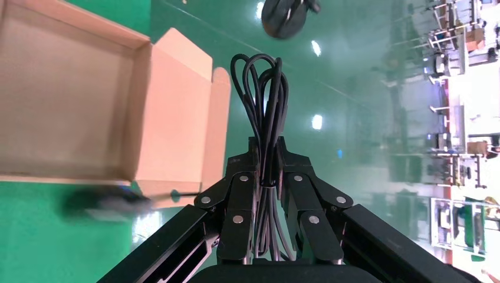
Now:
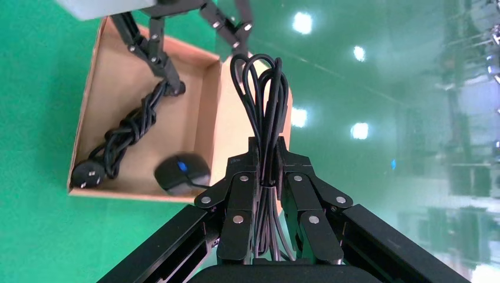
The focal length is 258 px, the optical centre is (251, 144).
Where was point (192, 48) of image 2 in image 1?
[118, 26]
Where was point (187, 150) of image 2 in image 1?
[115, 134]
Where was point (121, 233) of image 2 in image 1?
[33, 222]
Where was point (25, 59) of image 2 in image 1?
out of view
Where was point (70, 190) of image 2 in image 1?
out of view
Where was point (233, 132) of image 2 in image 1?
[166, 116]
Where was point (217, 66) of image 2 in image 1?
[147, 47]
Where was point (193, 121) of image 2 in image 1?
[122, 104]
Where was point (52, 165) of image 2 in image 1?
out of view
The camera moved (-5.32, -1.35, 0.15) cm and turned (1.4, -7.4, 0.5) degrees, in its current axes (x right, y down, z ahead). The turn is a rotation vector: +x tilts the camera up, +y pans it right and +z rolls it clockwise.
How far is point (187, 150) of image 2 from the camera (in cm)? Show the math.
Match in image 1: (115, 134)
Lens distortion: small
Without the rotation = (115, 134) rotated by (-1.4, 7.4, -0.5) degrees = (155, 142)
Disparity in x = 155 - 187 = -32 px
Pixels from centre = 155 - 251 = -96 px
Depth = (focal length × move right - pixels from centre × move ahead) / disparity = (258 × (-5.32) - (-96) × 0.15) / (-32) = (-1372.56 - (-14.4)) / (-32) = -1358.16 / (-32) = 42.4 cm
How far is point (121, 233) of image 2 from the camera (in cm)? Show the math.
Match in image 1: (33, 222)
Lens distortion: small
Without the rotation = (33, 222) rotated by (-1.4, 7.4, -0.5) degrees = (84, 223)
Disparity in x = 84 - 121 = -37 px
Pixels from centre = 84 - 251 = -167 px
Depth = (focal length × move right - pixels from centre × move ahead) / disparity = (258 × (-5.32) - (-167) × 0.15) / (-37) = (-1372.56 - (-25.05)) / (-37) = -1347.51 / (-37) = 36.4 cm
